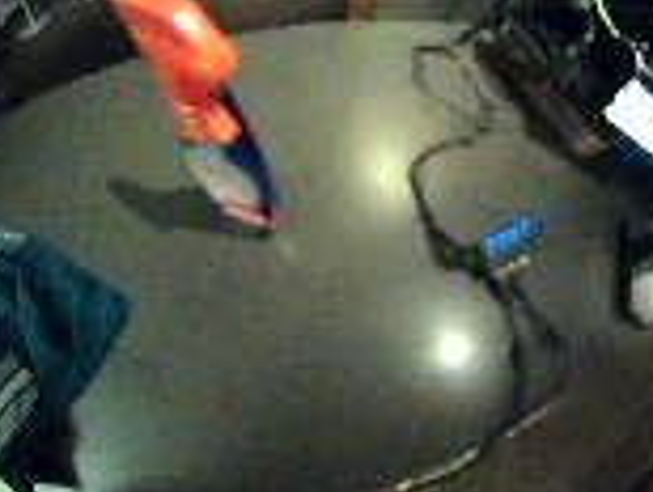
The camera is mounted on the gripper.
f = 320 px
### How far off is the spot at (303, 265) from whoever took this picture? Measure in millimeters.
323 millimeters.

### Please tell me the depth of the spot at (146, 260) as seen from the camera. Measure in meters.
0.322 meters.

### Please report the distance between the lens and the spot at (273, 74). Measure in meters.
0.416 meters.

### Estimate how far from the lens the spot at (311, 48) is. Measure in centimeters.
43.3 centimeters.

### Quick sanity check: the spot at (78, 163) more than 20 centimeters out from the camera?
Yes.

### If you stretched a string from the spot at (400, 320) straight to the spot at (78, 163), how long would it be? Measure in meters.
0.456 meters.

